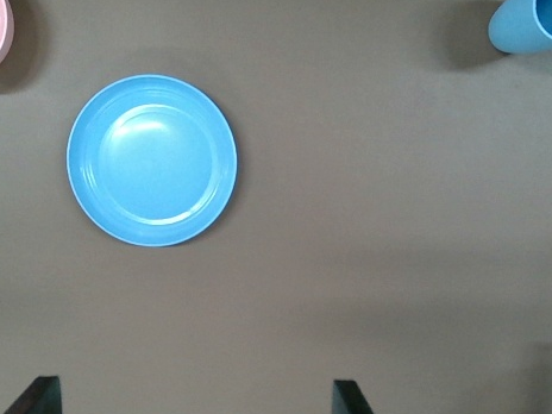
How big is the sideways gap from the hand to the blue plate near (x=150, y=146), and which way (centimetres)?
left: 8.2

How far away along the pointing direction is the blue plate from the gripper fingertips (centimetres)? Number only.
40.2

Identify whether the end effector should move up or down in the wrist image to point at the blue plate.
up

